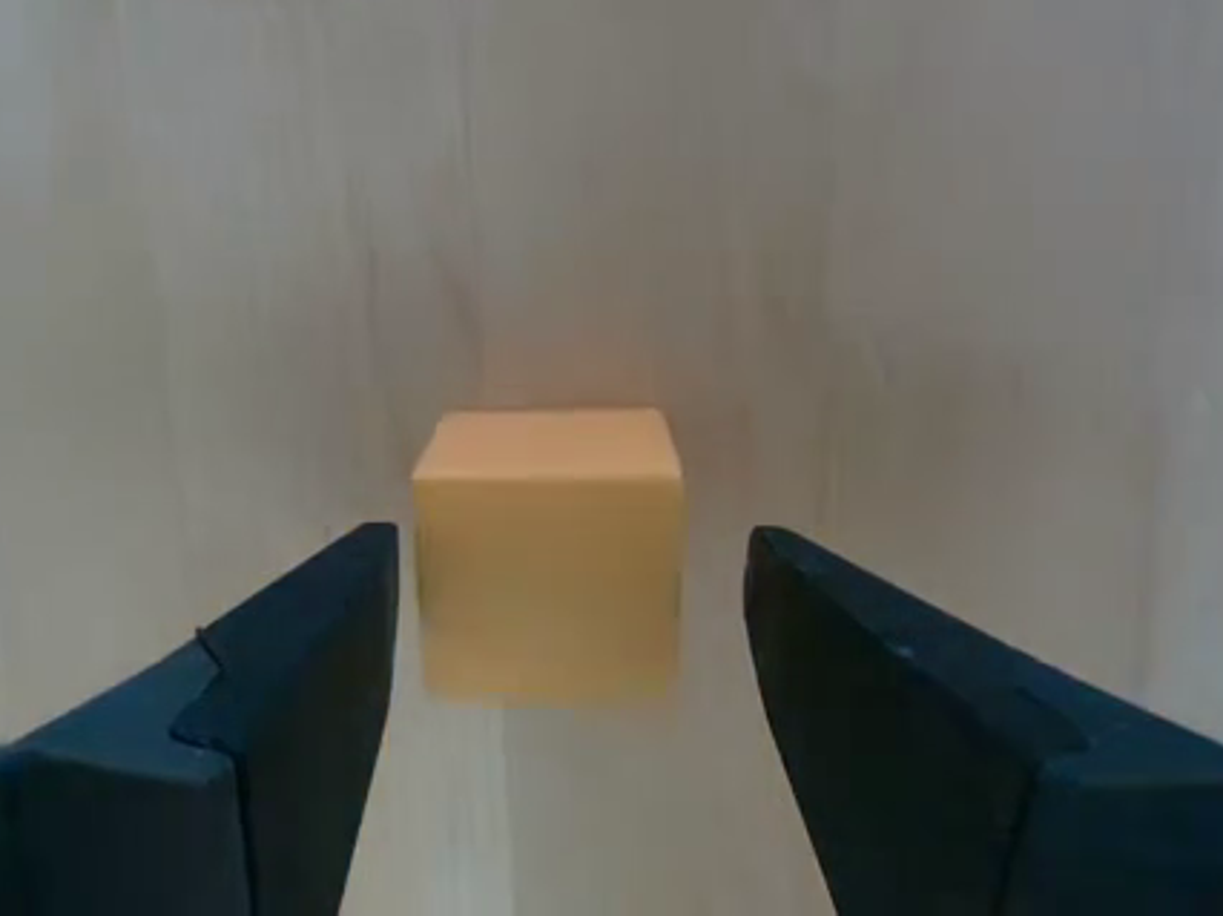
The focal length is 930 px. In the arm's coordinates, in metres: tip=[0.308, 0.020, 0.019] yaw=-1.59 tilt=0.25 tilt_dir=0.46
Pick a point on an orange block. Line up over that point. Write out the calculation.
Orange block: at (544, 549)
Going straight down, the gripper lands at: (577, 573)
Error right in the image ≈ -0.003 m
Error up in the image ≈ 0.004 m
Image right, in the arm's axes = (cos(yaw), sin(yaw)) = (cos(-1.59), sin(-1.59)) = (-0.019, -1.000)
Image up, in the arm's axes = (-sin(yaw), cos(yaw)) = (1.000, -0.019)
Move = error right * image right + error up * image up = -0.003 * (-0.019, -1.000) + 0.004 * (1.000, -0.019) = (0.004, 0.003) m
New position = tip + move = (0.308, 0.020) + (0.004, 0.003) = (0.312, 0.023) m
Length of the move = sqrt(0.004^2 + 0.003^2) = 0.005 m
Lined up before the move (within 0.02 m)? 0.005 < 0.02, so yes
